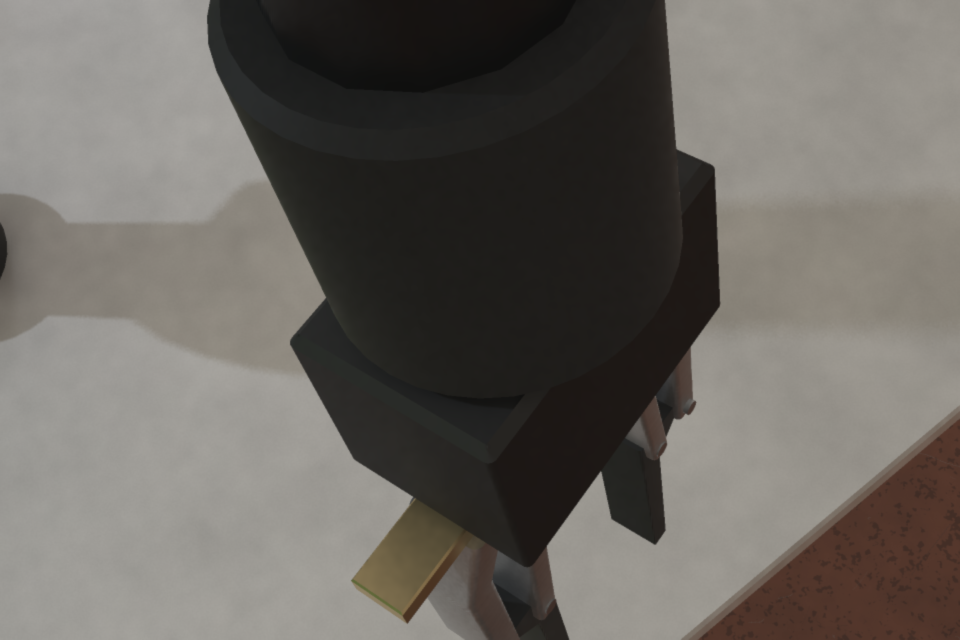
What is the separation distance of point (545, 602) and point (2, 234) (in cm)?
45.2

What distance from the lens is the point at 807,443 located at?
643 mm

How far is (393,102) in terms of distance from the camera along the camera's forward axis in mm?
190

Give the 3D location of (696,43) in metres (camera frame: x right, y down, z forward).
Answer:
(0.120, -0.153, 0.753)

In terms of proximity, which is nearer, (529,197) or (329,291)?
(529,197)

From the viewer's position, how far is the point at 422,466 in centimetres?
27.3

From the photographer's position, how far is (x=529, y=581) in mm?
335

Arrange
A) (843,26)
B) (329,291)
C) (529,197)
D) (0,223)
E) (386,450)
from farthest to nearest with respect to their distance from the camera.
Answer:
(843,26), (0,223), (386,450), (329,291), (529,197)

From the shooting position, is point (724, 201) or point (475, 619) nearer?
point (475, 619)

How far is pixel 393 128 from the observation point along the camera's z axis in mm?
187

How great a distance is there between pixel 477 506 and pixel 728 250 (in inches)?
17.59

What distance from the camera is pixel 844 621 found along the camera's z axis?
1.218 metres

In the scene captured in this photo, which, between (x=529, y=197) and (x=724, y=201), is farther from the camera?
(x=724, y=201)

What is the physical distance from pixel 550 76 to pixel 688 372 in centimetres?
18.8

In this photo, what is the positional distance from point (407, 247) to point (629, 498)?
213 mm

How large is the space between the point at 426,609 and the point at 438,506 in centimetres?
33.4

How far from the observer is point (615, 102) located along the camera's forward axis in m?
0.196

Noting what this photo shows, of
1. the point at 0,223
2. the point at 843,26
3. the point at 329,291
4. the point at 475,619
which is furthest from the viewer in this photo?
the point at 843,26

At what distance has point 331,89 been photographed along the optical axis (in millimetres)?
193

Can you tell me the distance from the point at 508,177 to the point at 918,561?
114.6 cm

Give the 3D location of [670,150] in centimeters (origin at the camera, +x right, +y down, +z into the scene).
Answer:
(3.2, -2.8, 22.6)

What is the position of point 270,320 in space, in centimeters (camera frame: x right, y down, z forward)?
(-10.5, 0.0, 68.1)

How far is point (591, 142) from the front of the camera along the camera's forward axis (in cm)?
19.7
